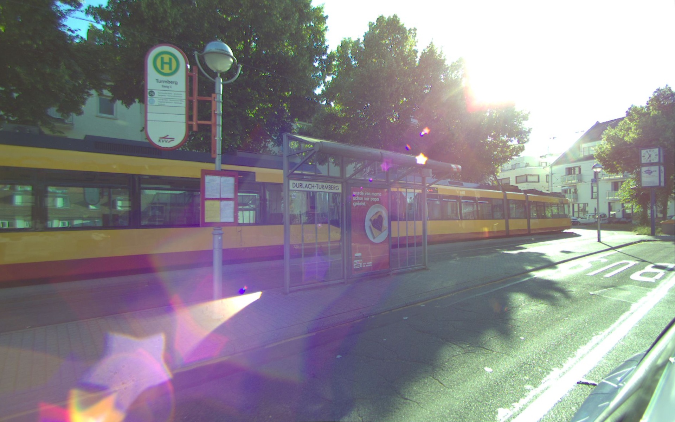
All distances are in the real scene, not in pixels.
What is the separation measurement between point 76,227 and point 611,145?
3953 cm

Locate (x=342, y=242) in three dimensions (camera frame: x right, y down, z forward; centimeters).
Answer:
(19, 68, 693)

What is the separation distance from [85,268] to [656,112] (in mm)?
38900

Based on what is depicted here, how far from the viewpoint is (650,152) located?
2213cm

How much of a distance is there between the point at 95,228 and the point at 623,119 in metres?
45.8

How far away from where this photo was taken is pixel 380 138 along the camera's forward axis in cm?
2328

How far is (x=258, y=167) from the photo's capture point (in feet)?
35.7

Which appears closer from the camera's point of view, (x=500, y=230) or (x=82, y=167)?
(x=82, y=167)

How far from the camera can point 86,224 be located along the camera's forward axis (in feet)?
26.1

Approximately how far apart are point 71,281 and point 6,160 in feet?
8.91

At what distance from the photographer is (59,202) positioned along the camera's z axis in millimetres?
7693

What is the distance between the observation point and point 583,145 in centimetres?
5941

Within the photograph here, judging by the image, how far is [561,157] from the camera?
208ft

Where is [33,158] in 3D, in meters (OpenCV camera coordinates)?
(-6.40, -1.00, 7.47)

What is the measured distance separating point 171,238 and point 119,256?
1202 millimetres

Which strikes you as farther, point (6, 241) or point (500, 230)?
point (500, 230)

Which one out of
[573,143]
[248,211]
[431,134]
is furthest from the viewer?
[573,143]

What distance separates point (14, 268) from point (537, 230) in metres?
27.6

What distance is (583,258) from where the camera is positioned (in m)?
10.8

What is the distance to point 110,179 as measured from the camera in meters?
10.2

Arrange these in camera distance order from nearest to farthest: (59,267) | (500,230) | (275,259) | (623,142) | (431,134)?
(59,267) < (275,259) < (500,230) < (431,134) < (623,142)

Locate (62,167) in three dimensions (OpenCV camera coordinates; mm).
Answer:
(-6020, -840, 7779)
